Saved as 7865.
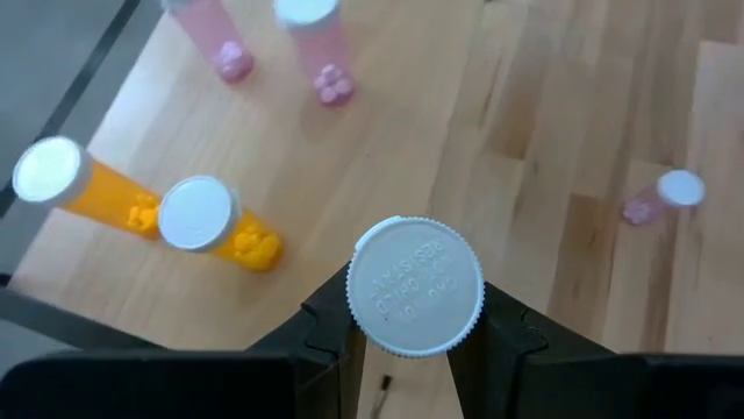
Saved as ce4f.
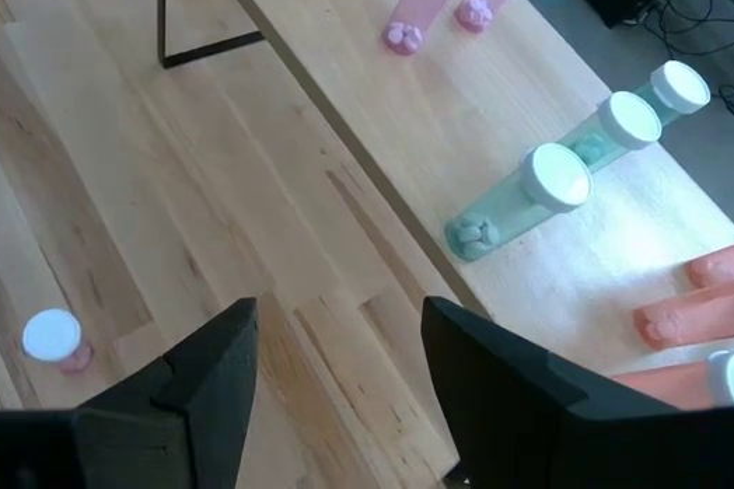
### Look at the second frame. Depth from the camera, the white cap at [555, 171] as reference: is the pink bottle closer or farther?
Farther

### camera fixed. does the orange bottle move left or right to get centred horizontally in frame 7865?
Right

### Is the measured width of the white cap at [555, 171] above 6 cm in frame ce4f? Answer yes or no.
No

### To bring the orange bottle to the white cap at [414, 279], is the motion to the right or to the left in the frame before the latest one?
Right

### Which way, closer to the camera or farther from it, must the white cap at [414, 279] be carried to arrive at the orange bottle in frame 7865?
Farther

